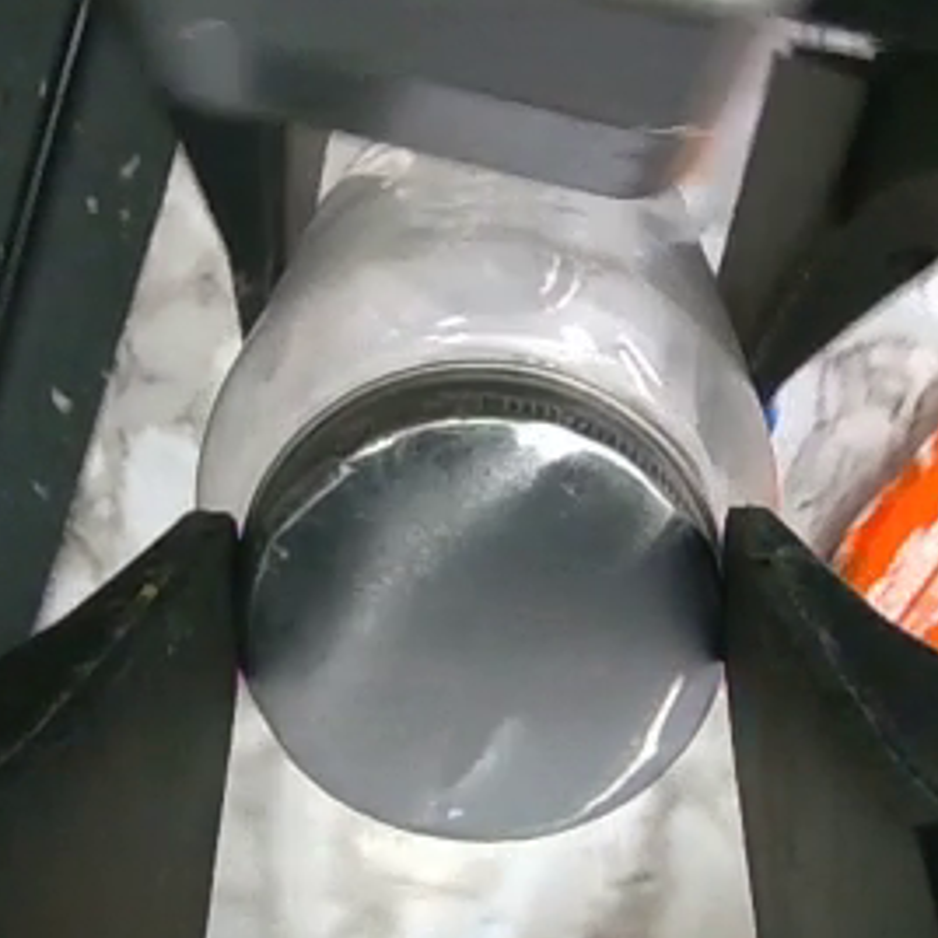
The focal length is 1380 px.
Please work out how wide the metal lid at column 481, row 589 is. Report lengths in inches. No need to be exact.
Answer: 2
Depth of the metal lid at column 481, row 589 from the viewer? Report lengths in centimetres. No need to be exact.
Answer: 14
